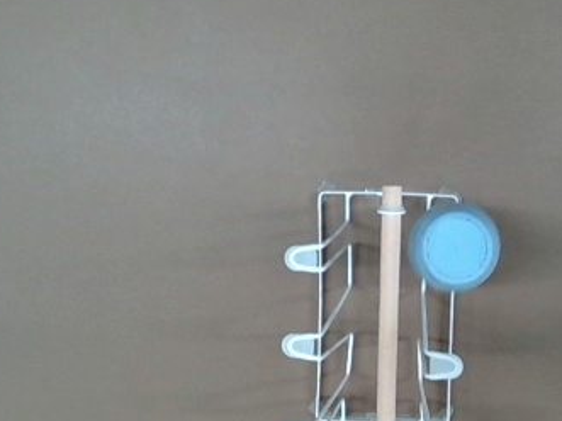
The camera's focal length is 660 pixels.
Give me the depth of the point at <527, 177>. [meters] Roughly is fine. Reply in plain English.
The scene depth at the point at <527, 177> is 0.61 m.
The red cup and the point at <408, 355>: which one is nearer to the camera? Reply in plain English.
I can't spot any red cup.
holder visible?
yes
How far is the point at <196, 26> away from the point at <354, 89>? [meters] Roughly is fine. Reply in plain English.
The point at <196, 26> and the point at <354, 89> are 0.16 m apart.
Give a pixel on the cup, and its distance along the optical axis in meters.
<459, 250>, 0.46 m
